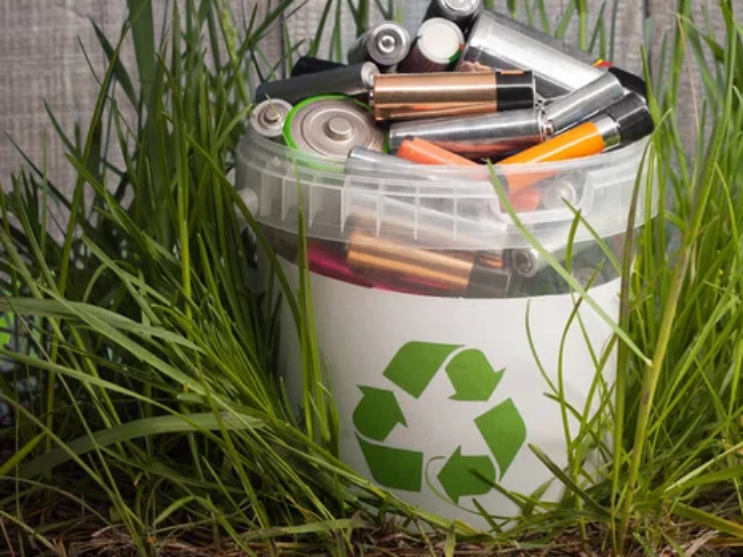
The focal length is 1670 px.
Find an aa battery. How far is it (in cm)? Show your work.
Pixel: (449, 94)
Opposite edges: (373, 98), (534, 90)
Apparent span = √((534 - 373)² + (98 - 90)²) = 161 px
Real span ≈ 5.1 cm
Distance from the camera = focal length × real span / apparent span = 1670 × 5.1 / 161 = 52.9 cm
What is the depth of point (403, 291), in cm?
48.7
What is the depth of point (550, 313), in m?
0.492
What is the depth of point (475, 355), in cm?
48.8
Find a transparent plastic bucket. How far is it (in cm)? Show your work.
Pixel: (454, 310)
Opposite edges: (253, 134), (582, 466)
Apparent span = √((582 - 253)² + (466 - 134)²) = 467 px
Real span ≈ 13.8 cm
Distance from the camera = focal length × real span / apparent span = 1670 × 13.8 / 467 = 49.3 cm
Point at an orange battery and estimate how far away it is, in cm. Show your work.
Pixel: (563, 150)
Opposite edges: (504, 177), (617, 125)
Apparent span = √((617 - 504)² + (177 - 125)²) = 124 px
Real span ≈ 3.8 cm
Distance from the camera = focal length × real span / apparent span = 1670 × 3.8 / 124 = 51.2 cm
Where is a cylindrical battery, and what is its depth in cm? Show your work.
Pixel: (425, 267)
Opposite edges: (347, 249), (508, 286)
Apparent span = √((508 - 347)² + (286 - 249)²) = 165 px
Real span ≈ 4.8 cm
Distance from the camera = focal length × real span / apparent span = 1670 × 4.8 / 165 = 48.6 cm
